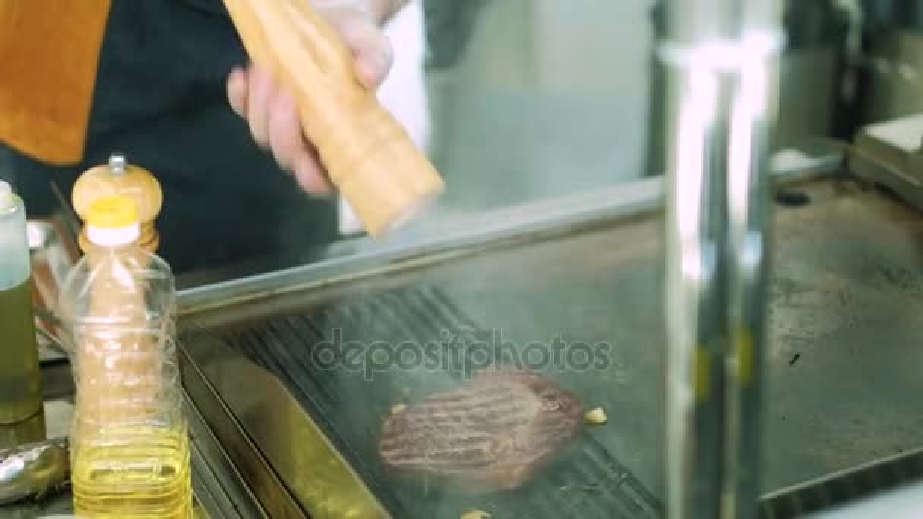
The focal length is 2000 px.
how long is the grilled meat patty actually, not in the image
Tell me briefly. around 15 centimeters
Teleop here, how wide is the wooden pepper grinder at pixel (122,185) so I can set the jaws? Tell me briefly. Roughly 6 centimeters.
